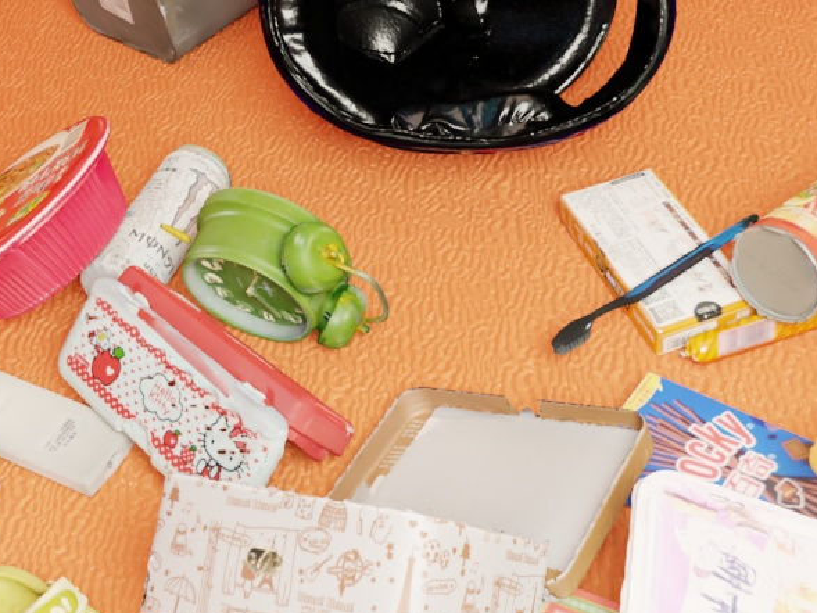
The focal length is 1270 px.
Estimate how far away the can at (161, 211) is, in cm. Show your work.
Edge pixels: (187, 144), (85, 292)
Real span across the line of sight ≈ 13.8 cm
Span in the image = √((187 − 85)² + (292 − 144)²) = 180 px
Distance from the camera = focal length × real span / span in the image = 1270 × 13.8 / 180 = 97.4 cm
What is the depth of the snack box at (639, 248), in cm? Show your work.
Edge pixels: (605, 181), (712, 329)
Real span across the line of sight ≈ 12.9 cm
Span in the image = √((712 − 605)² + (329 − 181)²) = 183 px
Distance from the camera = focal length × real span / span in the image = 1270 × 12.9 / 183 = 89.5 cm
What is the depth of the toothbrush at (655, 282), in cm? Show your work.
Edge pixels: (553, 348), (754, 214)
Real span across the line of sight ≈ 16.2 cm
Span in the image = √((754 − 553)² + (348 − 214)²) = 242 px
Distance from the camera = focal length × real span / span in the image = 1270 × 16.2 / 242 = 85.0 cm
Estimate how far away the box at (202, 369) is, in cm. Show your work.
Edge pixels: (95, 281), (327, 457)
Real span across the line of sight ≈ 19.3 cm
Span in the image = √((327 − 95)² + (457 − 281)²) = 291 px
Distance from the camera = focal length × real span / span in the image = 1270 × 19.3 / 291 = 84.2 cm
